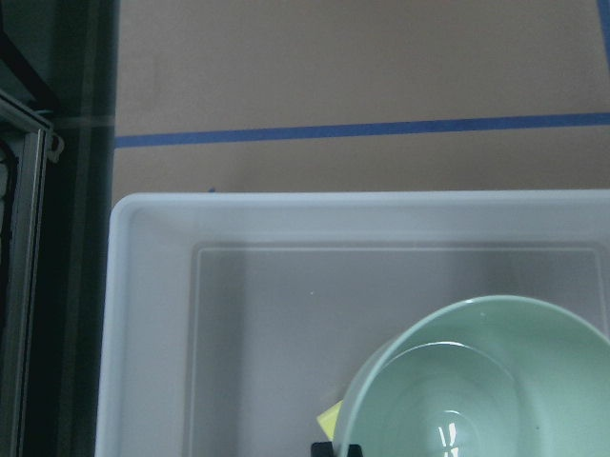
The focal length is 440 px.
Of the spot at (x=570, y=106) and the spot at (x=42, y=84), the camera is closer to the spot at (x=570, y=106).
Between the spot at (x=279, y=86) and the spot at (x=32, y=186), the one that lies farther from the camera is the spot at (x=32, y=186).
The z-distance from the camera to the spot at (x=69, y=148) is 127.2 centimetres.
The distance between the lens and the spot at (x=177, y=340) is 31.8 centimetres.
From the look of it, the spot at (x=152, y=251) is 27.9 centimetres from the camera.
